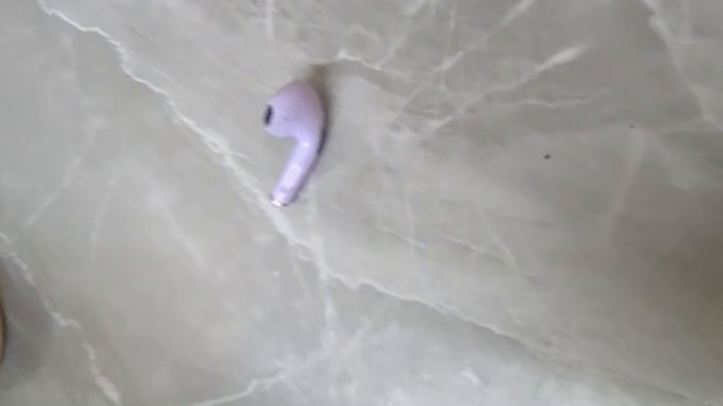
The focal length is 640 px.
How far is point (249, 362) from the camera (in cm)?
19.2
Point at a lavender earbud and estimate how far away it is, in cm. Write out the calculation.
Pixel: (296, 110)
Edges: (290, 83), (301, 187)
Size in the image = √((301 - 290)² + (187 - 83)²) = 105 px
Real size ≈ 2.7 cm
Depth = focal length · real size / size in the image = 640 · 2.7 / 105 = 16.5 cm
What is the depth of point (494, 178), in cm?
15.9
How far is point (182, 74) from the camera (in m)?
0.196
